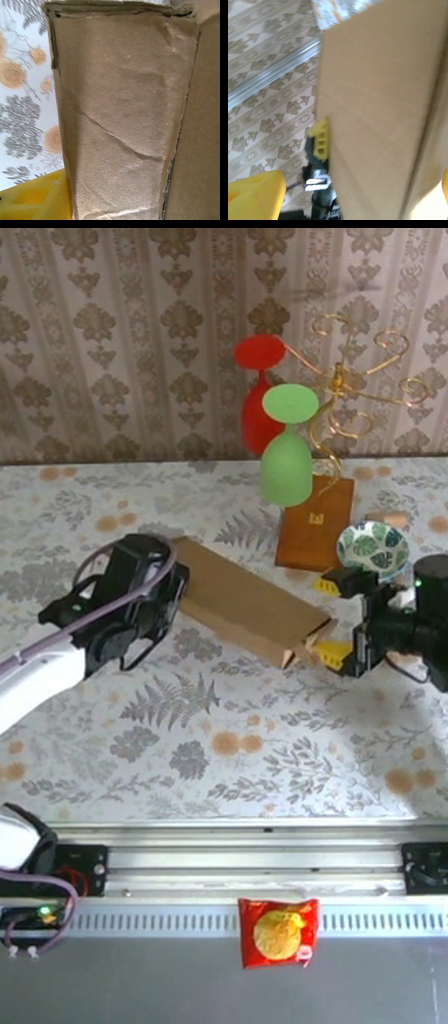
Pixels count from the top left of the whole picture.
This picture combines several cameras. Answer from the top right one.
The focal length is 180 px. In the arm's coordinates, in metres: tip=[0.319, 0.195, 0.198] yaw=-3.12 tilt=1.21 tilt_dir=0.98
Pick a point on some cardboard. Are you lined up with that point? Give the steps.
Cardboard: at (383, 92)
Spot straight below the gripper: (410, 144)
Offset right in the image ≈ -0.036 m
Offset up in the image ≈ -0.019 m, after correcting for the viewing angle (in raw pixels, the point is above the landing spot)
Image right, in the arm's axes = (cos(yaw), sin(yaw)) = (cos(-3.12), sin(-3.12)) = (-1.000, -0.022)
Image up, in the arm's axes = (-sin(yaw), cos(yaw)) = (0.022, -1.000)
Move = offset right × image right + offset up × image up = -0.036 × (-1.000, -0.022) + (-0.019) × (0.022, -1.000) = (0.036, 0.020) m
Goal = tip + move = (0.319, 0.195) + (0.036, 0.020) = (0.355, 0.215) m
Length of the move = √(0.036² + 0.020²) = 0.041 m
Lined up (within 0.02 m)? 0.041 ≥ 0.02, so no
